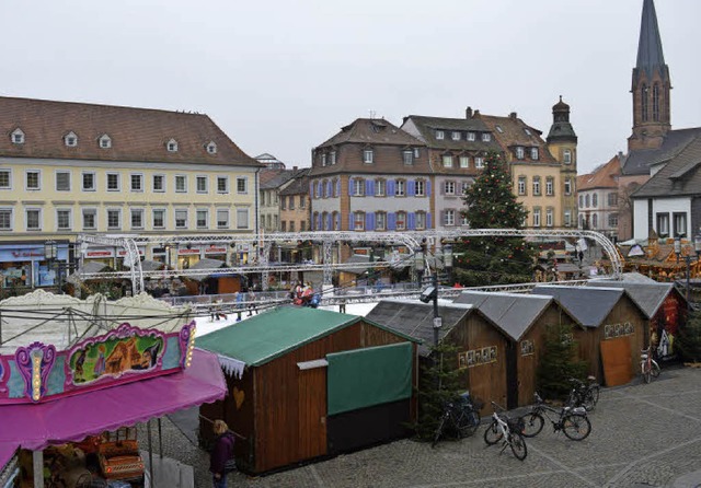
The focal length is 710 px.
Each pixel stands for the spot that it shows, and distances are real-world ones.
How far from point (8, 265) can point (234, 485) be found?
3796 centimetres

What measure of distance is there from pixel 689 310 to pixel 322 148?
40086 millimetres

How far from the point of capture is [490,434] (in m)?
16.2

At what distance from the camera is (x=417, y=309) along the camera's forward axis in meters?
18.8

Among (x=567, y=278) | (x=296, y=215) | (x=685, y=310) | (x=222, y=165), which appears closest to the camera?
(x=685, y=310)

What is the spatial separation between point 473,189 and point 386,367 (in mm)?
28933

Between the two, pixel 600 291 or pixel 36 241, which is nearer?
pixel 600 291

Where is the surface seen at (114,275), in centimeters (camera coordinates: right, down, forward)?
(-1054, 139, 3184)

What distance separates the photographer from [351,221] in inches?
2281

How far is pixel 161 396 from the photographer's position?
464 inches

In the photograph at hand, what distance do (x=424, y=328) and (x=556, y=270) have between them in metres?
25.7

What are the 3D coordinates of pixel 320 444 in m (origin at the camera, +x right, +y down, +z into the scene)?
(-0.62, 4.17, 14.79)

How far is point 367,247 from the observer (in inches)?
2202

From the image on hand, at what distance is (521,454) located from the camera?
1470cm

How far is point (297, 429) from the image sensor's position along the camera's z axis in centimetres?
1444

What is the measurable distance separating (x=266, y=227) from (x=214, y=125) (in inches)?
966

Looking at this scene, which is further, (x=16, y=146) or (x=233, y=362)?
(x=16, y=146)

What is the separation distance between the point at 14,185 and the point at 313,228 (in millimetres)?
25728

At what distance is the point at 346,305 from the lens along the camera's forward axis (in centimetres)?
3020

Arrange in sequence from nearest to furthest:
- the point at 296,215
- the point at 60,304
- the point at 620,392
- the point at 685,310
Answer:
the point at 60,304 < the point at 620,392 < the point at 685,310 < the point at 296,215

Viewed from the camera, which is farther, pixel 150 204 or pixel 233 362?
pixel 150 204

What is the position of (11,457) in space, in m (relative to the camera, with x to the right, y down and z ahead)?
(-4.69, 2.96, 9.86)

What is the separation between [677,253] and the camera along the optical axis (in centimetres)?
2964
